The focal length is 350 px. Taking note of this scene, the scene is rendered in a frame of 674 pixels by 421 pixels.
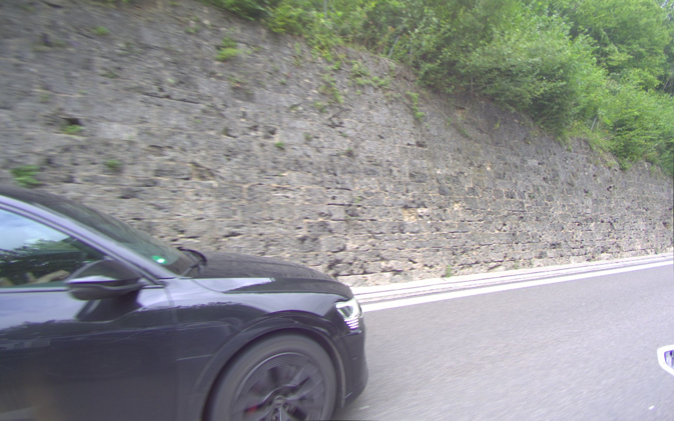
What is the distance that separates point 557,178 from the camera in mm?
11352

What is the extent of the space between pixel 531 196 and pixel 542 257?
5.70ft

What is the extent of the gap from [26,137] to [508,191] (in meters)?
10.3

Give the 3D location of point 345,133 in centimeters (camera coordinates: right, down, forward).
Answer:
(12, -158, 718)

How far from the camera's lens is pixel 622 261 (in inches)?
431

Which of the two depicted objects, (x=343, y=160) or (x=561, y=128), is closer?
(x=343, y=160)

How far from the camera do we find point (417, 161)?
320 inches

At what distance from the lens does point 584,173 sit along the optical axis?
1242 centimetres

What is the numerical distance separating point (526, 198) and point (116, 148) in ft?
33.1

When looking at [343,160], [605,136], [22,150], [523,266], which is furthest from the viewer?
[605,136]

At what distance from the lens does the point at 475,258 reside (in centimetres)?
837

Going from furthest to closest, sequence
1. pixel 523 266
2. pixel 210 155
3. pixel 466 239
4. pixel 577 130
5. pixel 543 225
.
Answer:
pixel 577 130
pixel 543 225
pixel 523 266
pixel 466 239
pixel 210 155

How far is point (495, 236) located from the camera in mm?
8936

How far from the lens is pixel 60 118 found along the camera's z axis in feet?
15.8

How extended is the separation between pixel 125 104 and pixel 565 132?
1319cm

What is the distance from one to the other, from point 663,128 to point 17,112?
2421 centimetres

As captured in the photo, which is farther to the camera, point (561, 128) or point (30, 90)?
point (561, 128)

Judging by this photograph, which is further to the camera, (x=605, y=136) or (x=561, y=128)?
(x=605, y=136)

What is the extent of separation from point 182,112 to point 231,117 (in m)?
0.77

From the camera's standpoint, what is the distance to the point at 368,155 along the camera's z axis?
291 inches

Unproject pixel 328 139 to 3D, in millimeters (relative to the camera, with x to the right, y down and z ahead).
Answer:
(-233, -1409, 6913)

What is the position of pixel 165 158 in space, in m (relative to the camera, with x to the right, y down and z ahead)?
(-2.69, -0.82, 5.34)

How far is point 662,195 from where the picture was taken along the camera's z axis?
1617cm
